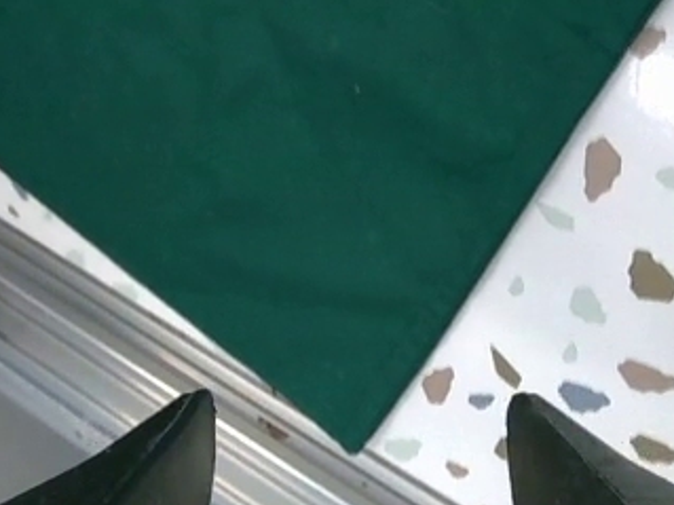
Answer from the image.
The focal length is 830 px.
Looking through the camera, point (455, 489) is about 35.5 cm away.
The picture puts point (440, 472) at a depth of 35.5 cm.
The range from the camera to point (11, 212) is 43.8 cm.
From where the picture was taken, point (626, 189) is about 26.3 cm away.
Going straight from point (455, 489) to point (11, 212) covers 26.5 cm.
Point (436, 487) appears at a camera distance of 36.0 cm.
